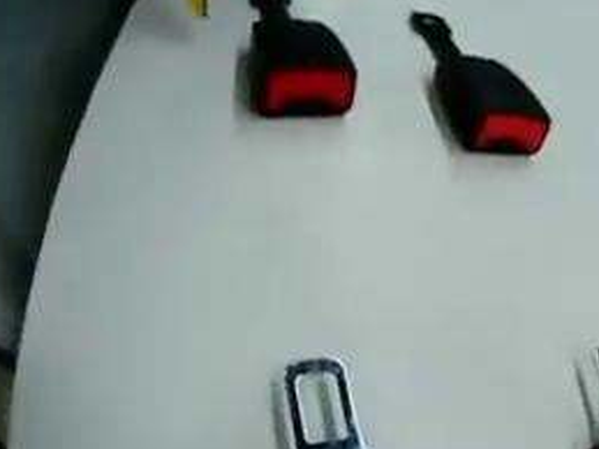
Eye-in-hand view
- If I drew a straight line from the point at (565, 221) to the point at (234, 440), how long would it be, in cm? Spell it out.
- twenty centimetres
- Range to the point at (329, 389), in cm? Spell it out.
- seventeen centimetres
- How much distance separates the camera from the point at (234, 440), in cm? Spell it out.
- fifteen centimetres
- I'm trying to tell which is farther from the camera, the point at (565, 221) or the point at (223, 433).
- the point at (565, 221)
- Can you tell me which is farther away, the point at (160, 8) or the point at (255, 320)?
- the point at (160, 8)
